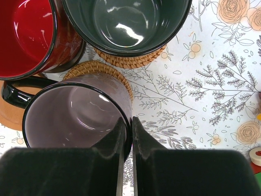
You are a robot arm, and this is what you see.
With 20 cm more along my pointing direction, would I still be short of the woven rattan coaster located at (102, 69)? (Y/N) N.
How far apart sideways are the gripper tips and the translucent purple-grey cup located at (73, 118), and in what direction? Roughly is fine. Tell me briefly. Roughly 6 cm left.
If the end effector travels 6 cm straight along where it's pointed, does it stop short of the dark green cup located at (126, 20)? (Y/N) Y.
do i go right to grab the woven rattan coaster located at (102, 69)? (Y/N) N.
